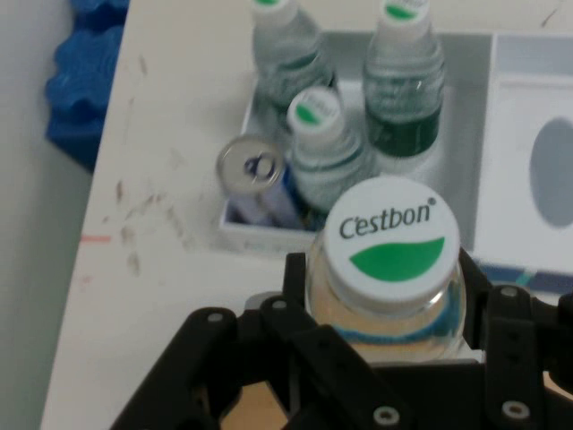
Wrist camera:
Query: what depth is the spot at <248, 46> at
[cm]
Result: That's 57.9 cm.
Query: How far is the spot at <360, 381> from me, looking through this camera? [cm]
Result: I'd estimate 10.1 cm.
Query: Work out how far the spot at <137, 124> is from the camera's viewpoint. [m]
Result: Depth: 0.572 m.
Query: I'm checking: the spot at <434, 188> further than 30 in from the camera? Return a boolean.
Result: False
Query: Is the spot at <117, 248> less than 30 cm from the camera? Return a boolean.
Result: False
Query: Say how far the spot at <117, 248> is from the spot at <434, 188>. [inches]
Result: Best guess: 11.9 in.
